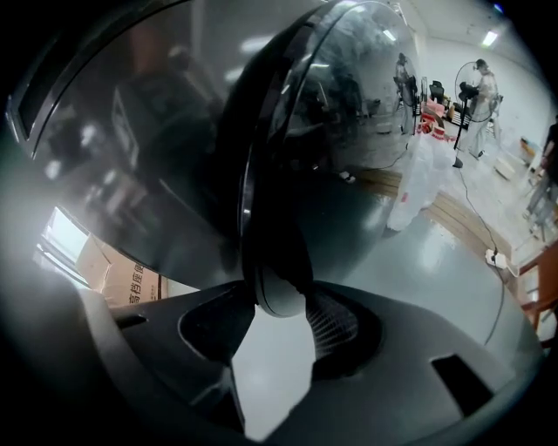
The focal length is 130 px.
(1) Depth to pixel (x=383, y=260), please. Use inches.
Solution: That's 20 in.
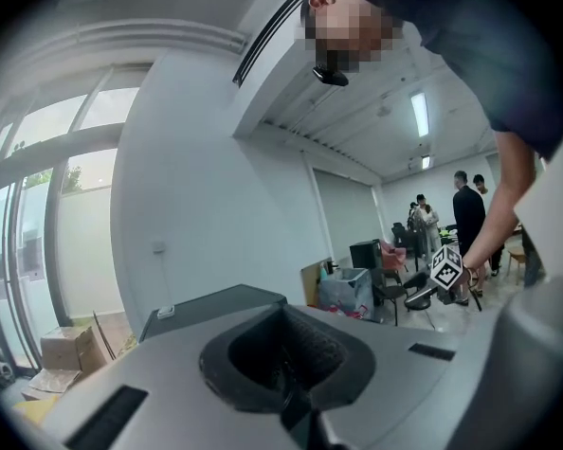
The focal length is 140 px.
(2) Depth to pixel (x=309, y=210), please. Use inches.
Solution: That's 81 in.
